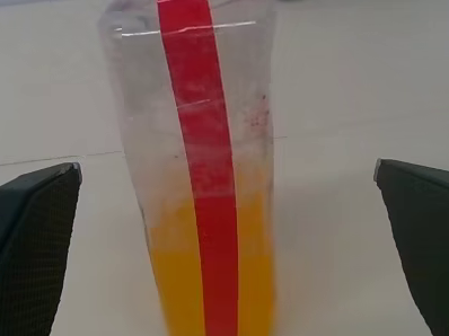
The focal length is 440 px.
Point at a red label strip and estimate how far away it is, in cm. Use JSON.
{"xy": [185, 14], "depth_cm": 11.0}
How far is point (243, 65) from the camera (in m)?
0.119
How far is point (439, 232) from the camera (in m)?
0.078
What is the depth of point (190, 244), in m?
0.145
